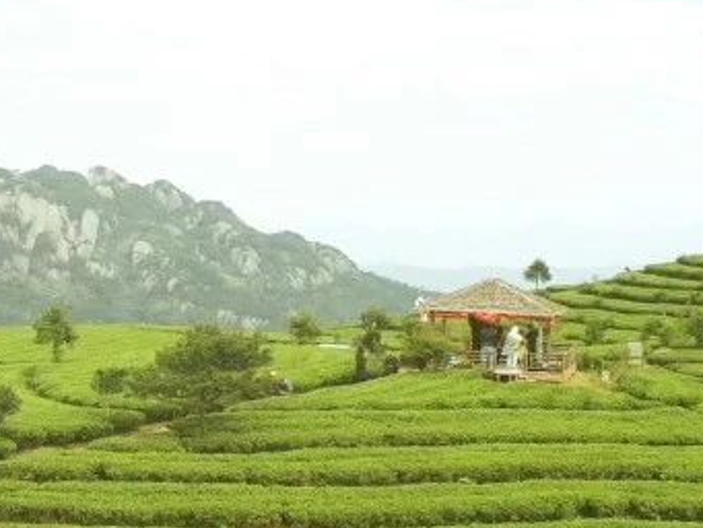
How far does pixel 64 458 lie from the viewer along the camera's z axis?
39.8 metres

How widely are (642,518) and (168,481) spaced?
39.4 feet

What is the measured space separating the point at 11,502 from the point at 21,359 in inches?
1078

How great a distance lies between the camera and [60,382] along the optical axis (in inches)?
2085

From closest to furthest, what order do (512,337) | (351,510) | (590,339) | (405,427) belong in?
1. (351,510)
2. (405,427)
3. (512,337)
4. (590,339)

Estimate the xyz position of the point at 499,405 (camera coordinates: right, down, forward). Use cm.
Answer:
(453, 443, 4689)

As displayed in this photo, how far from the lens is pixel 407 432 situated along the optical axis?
42.6 meters

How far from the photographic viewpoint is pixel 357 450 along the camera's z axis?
41.5 m

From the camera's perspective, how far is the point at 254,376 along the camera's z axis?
48153 mm

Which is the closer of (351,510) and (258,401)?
(351,510)

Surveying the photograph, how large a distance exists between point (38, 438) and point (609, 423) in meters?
17.2

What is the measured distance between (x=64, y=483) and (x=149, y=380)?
6.72 m

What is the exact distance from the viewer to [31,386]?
53.3m

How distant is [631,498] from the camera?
38.0 metres

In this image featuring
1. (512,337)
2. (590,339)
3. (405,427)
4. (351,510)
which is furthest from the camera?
(590,339)

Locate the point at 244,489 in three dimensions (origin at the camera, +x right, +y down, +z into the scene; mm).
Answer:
(-2793, 5827, 37593)

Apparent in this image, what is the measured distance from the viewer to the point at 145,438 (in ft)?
145

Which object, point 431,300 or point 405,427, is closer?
point 405,427

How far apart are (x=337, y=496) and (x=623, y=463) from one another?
844 centimetres

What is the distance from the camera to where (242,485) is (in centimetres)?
3830

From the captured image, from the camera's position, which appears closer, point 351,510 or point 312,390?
point 351,510

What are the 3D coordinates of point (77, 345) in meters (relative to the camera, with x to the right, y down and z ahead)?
(-12.74, 3.81, 66.71)

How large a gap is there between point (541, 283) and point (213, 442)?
125 feet
